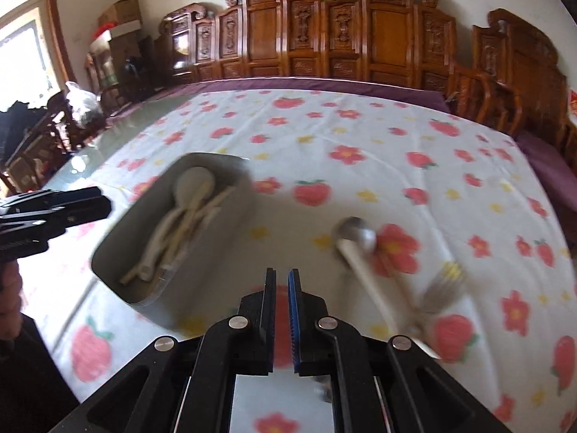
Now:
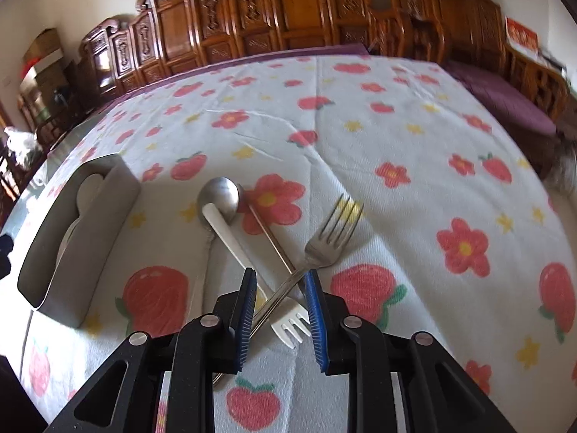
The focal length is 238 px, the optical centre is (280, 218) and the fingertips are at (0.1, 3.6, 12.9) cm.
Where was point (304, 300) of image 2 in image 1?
[417, 335]
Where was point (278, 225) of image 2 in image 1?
[402, 273]
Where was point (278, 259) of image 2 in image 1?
[402, 302]
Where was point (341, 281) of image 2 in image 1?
[441, 324]
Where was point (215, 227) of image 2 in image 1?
[354, 264]
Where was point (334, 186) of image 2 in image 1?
[441, 248]
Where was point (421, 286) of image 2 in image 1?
[488, 337]
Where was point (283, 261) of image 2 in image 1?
[405, 304]
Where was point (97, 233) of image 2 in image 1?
[219, 237]
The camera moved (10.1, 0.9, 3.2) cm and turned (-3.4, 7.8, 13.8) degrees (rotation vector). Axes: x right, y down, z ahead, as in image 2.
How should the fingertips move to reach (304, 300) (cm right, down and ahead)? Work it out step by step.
Match in image 1: (417, 335)
Lens distortion: too large to triangulate
Depth ≈ 15.3 cm
Right of the camera ≈ 1.6 cm
Down from the camera ≈ 5.5 cm
From the fingertips = (right, down, depth) - fingertips = (1.6, 5.5, 15.3) - (0.1, 3.6, 12.9) = (1.5, 1.9, 2.4) cm
Would closing now pinch that exact spot? no
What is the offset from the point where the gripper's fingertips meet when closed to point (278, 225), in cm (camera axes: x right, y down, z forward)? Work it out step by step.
Match in image 1: (402, 273)
Lens distortion: too large to triangulate
Depth ≈ 19.4 cm
Right of the camera = (x - centre x) * depth / focal length = (278 - 280) * 19.4 / 238 = -0.2 cm
Down from the camera = (y - centre y) * depth / focal length = (225 - 218) * 19.4 / 238 = 0.6 cm
From the fingertips = (right, down, depth) - fingertips = (-0.2, 0.6, 19.4) - (0.1, 3.6, 12.9) = (-0.3, -3.0, 6.5) cm
Would closing now pinch that exact spot? no
